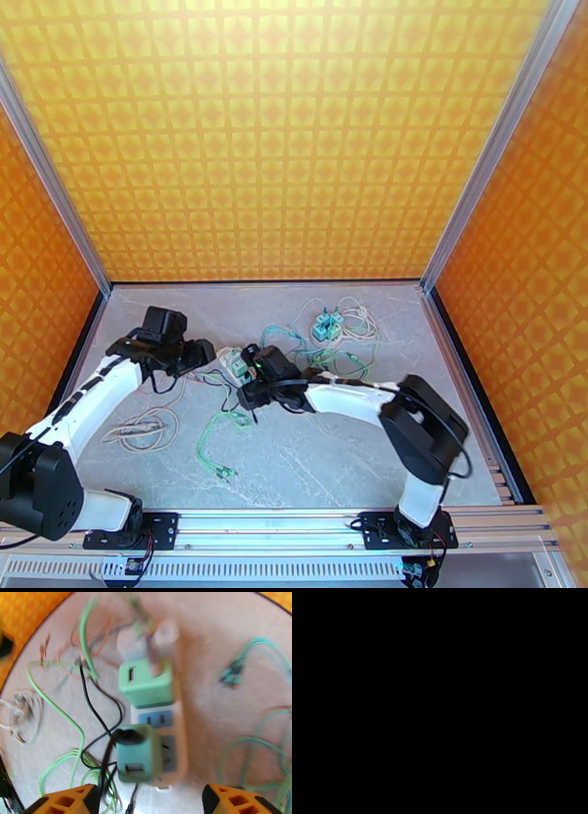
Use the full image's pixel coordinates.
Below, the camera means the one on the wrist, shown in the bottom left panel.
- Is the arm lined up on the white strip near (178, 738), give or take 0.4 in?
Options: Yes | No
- No
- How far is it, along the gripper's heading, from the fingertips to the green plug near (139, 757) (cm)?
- 1.1 cm.
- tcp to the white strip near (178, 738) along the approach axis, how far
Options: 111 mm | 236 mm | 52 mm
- 52 mm
